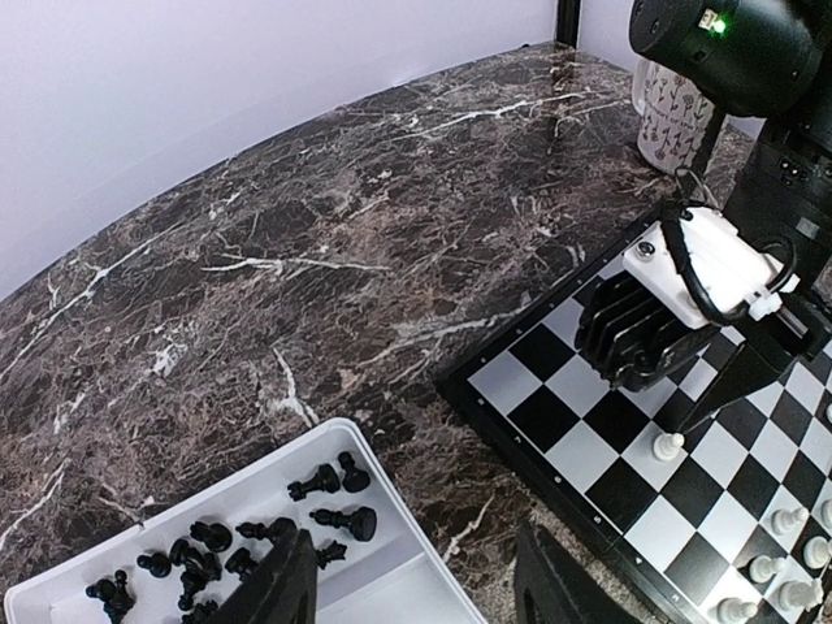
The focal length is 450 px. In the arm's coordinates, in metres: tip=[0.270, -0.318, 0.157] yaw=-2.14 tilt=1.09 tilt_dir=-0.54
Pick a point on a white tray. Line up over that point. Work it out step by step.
White tray: pixel (394, 579)
Going straight down, the gripper lands at: (432, 585)
Offset right in the image ~ -0.019 m
Offset up in the image ~ 0.004 m
Image right, in the arm's axes = (cos(yaw), sin(yaw)) = (cos(-2.14), sin(-2.14)) = (-0.539, -0.842)
Image up, in the arm's axes = (-sin(yaw), cos(yaw)) = (0.842, -0.539)
Move = offset right * image right + offset up * image up = -0.019 * (-0.539, -0.842) + 0.004 * (0.842, -0.539) = (0.014, 0.014) m
Goal = tip + move = (0.270, -0.318) + (0.014, 0.014) = (0.284, -0.304) m
Length of the move = sqrt(0.014**2 + 0.014**2) = 0.01980 m
Lined up before the move (within 0.02 m)? 0.01980 < 0.02, so yes
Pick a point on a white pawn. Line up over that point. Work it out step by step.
White pawn: pixel (668, 442)
Going straight down, the gripper lands at: (432, 585)
Offset right in the image ~ 0.140 m
Offset up in the image ~ 0.061 m
Image right, in the arm's axes = (cos(yaw), sin(yaw)) = (cos(-2.14), sin(-2.14)) = (-0.539, -0.842)
Image up, in the arm's axes = (-sin(yaw), cos(yaw)) = (0.842, -0.539)
Move = offset right * image right + offset up * image up = 0.140 * (-0.539, -0.842) + 0.061 * (0.842, -0.539) = (-0.024, -0.151) m
Goal = tip + move = (0.270, -0.318) + (-0.024, -0.151) = (0.246, -0.469) m
Length of the move = sqrt((-0.024)**2 + (-0.151)**2) = 0.153 m
Lined up before the move (within 0.02 m)? 0.153 >= 0.02, so no
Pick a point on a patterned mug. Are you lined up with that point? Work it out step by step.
Patterned mug: pixel (680, 129)
Going straight down, the gripper lands at: (432, 585)
Offset right in the image ~ 0.257 m
Offset up in the image ~ 0.332 m
Image right, in the arm's axes = (cos(yaw), sin(yaw)) = (cos(-2.14), sin(-2.14)) = (-0.539, -0.842)
Image up, in the arm's axes = (-sin(yaw), cos(yaw)) = (0.842, -0.539)
Move = offset right * image right + offset up * image up = 0.257 * (-0.539, -0.842) + 0.332 * (0.842, -0.539) = (0.141, -0.395) m
Goal = tip + move = (0.270, -0.318) + (0.141, -0.395) = (0.411, -0.713) m
Length of the move = sqrt(0.141**2 + (-0.395)**2) = 0.419 m
Lined up (within 0.02 m)? 0.419 >= 0.02, so no
